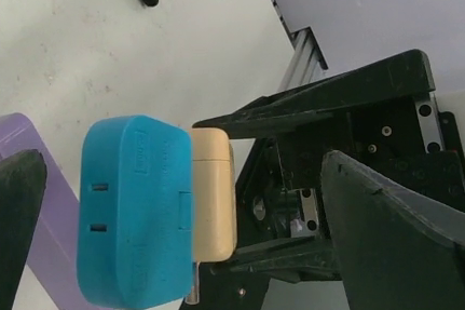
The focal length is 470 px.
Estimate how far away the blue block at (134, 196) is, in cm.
15.1
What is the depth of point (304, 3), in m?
0.811
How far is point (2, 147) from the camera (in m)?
0.280
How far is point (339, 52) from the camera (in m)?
0.846
